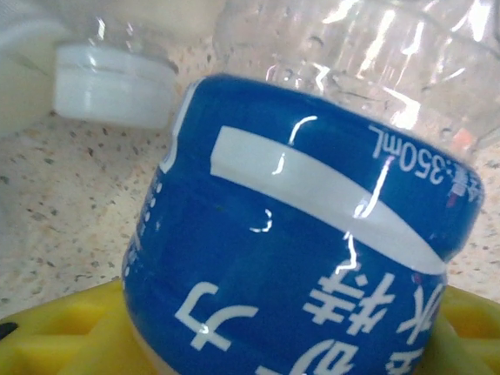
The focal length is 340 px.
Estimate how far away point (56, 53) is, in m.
0.083
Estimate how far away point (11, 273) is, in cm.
12.3
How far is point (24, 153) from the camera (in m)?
0.122
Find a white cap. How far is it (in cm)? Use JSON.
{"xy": [111, 85], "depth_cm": 8.4}
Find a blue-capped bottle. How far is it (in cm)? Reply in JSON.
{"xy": [312, 204], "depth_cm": 5.3}
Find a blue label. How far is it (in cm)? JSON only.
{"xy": [301, 231], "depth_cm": 5.2}
